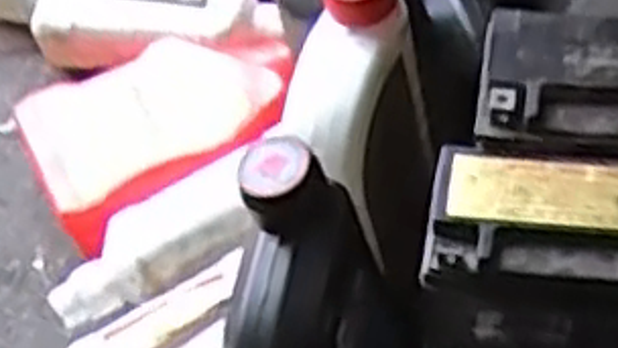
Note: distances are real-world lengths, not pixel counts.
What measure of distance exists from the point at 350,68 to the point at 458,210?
6.51 inches

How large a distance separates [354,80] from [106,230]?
225 millimetres

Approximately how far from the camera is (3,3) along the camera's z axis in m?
0.960

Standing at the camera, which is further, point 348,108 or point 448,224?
point 348,108

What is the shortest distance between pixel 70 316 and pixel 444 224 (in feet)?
1.152

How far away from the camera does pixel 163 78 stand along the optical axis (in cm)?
84.3

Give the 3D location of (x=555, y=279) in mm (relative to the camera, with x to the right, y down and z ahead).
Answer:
(112, 48, 509)

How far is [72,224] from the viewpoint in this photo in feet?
2.691

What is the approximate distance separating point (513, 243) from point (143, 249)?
0.321 m

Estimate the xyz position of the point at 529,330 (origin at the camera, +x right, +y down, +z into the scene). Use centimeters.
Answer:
(10.9, 7.7, 55.4)

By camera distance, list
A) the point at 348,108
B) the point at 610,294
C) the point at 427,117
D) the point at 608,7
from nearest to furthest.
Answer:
the point at 610,294
the point at 608,7
the point at 348,108
the point at 427,117

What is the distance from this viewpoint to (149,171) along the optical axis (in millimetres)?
815

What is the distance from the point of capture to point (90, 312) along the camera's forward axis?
0.784 m

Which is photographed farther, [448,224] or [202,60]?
[202,60]

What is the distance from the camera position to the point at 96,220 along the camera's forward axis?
814 millimetres

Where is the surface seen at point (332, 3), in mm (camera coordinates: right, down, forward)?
(14, -97, 662)

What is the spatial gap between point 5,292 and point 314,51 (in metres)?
0.321

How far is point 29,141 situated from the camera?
0.849 metres

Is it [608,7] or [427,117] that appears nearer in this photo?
[608,7]

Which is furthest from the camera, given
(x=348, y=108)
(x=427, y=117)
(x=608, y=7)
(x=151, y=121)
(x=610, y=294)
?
(x=151, y=121)

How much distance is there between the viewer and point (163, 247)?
764 mm

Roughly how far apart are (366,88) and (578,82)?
15.7 cm

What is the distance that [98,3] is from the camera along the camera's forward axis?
91.6 centimetres
